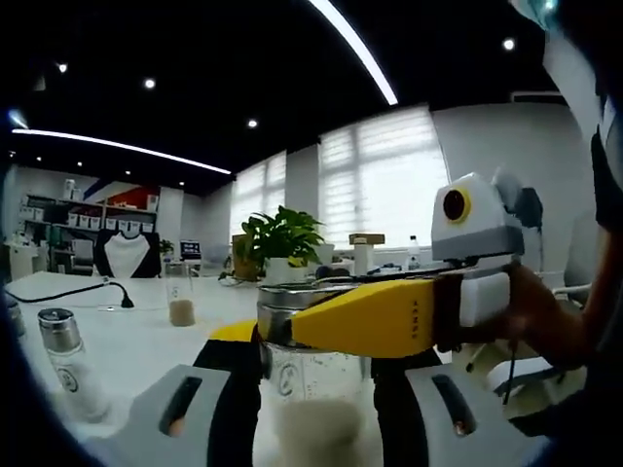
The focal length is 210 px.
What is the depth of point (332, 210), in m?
2.747
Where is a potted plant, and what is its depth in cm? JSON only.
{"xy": [279, 242], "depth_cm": 86.3}
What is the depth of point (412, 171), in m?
2.146
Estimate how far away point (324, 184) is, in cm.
285.6
